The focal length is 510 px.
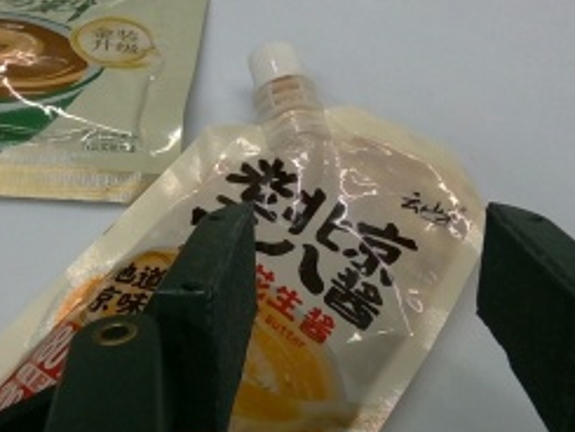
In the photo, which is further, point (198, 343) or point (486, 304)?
point (486, 304)

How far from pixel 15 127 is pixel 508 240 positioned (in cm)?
14.7

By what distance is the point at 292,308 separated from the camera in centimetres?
13.7

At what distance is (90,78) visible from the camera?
17.1 cm

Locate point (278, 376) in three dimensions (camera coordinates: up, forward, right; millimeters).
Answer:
(-40, 128, -2)

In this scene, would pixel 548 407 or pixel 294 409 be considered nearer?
pixel 548 407

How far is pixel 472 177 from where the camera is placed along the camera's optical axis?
0.170 meters

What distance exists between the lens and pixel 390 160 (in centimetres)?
16.4

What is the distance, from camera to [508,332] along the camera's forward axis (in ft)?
0.281

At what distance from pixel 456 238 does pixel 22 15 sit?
16.7 cm

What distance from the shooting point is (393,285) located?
0.144 m

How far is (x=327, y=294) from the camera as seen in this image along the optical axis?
0.458ft

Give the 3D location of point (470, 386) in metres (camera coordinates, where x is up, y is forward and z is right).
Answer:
(-0.046, 0.133, 0.049)

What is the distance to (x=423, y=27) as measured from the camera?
0.211 metres

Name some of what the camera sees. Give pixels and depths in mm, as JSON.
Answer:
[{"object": "pouch", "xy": [299, 174], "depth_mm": 157}]

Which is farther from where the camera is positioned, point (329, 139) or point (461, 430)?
point (329, 139)

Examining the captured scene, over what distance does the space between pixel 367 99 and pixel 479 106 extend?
43 mm
